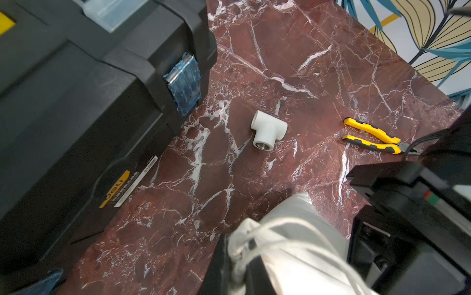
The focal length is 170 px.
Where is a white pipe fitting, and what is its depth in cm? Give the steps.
Location: (268, 130)
Opposite edges: (250, 126), (281, 139)
Size in pixels = sqrt((281 - 250)^2 + (139 - 126)^2) = 34 px
Real size ≈ 6.2 cm
Depth = focal length * real size / size in pixels = 170 * 6.2 / 34 = 31.0 cm
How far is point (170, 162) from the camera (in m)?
0.291
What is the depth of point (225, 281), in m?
0.065
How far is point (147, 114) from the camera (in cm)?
17.9
